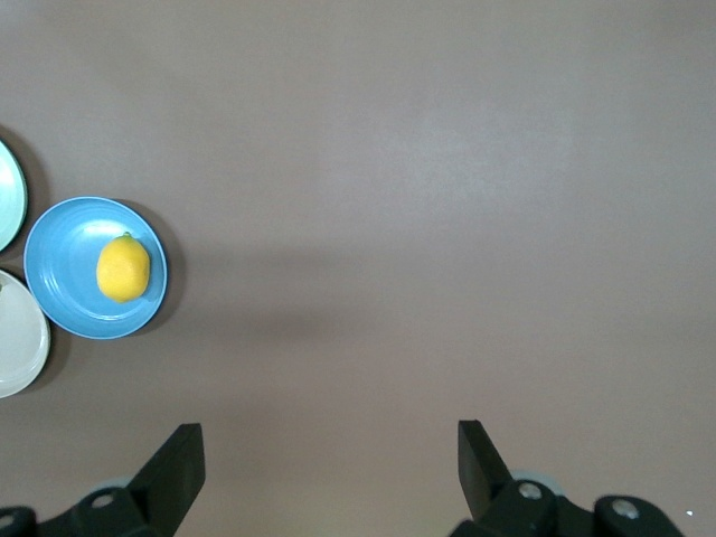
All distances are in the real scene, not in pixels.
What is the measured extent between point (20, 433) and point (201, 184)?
1.586ft

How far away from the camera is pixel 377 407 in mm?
631

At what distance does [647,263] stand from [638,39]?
0.289 meters

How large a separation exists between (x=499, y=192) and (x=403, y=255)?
15.3cm

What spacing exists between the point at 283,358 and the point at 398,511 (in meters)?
0.296

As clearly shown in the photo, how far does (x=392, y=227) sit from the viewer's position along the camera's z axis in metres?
0.592

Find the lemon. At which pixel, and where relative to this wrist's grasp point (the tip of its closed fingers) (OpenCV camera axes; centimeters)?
(124, 270), offset (-29.1, -6.0, 38.7)

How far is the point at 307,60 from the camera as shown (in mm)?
563

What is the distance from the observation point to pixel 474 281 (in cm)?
59.8

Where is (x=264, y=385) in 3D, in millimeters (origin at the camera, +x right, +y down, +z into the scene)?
(-141, 168, 632)

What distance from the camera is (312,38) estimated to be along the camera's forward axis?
0.559m

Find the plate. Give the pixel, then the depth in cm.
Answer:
[62, 252], 60.1 cm

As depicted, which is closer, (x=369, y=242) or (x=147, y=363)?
(x=369, y=242)

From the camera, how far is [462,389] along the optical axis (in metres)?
0.622

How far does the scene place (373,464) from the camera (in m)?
0.645

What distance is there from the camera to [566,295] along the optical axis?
0.596 meters

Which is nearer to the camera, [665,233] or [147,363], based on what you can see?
[665,233]

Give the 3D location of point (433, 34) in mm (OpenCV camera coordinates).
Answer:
(93, -303, 552)

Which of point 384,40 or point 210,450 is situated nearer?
point 384,40
